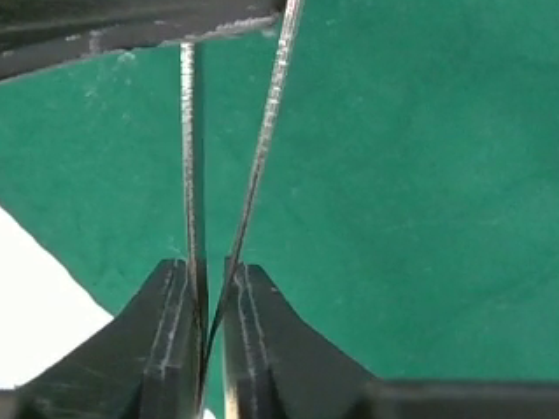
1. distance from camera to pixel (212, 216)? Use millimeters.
336 mm.
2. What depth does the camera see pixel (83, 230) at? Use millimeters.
360 mm.
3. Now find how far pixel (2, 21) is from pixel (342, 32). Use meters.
0.235 m.
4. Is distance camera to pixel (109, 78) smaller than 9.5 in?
No.
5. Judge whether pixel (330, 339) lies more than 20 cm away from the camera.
Yes.
